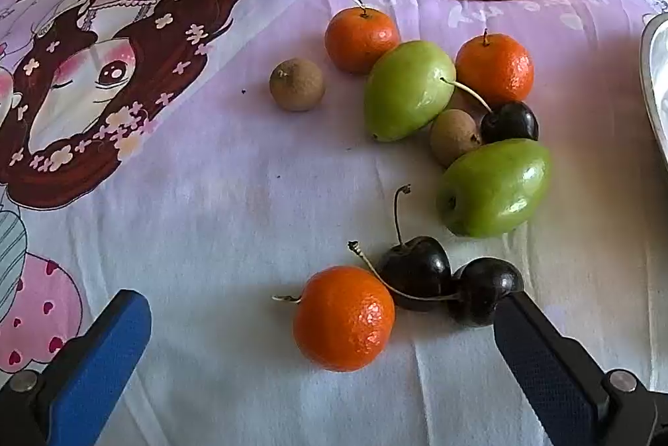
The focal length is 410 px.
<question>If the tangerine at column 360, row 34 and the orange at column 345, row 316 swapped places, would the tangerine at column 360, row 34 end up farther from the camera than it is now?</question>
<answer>no</answer>
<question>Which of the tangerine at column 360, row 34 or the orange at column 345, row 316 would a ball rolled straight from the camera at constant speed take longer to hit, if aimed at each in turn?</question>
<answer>the tangerine</answer>
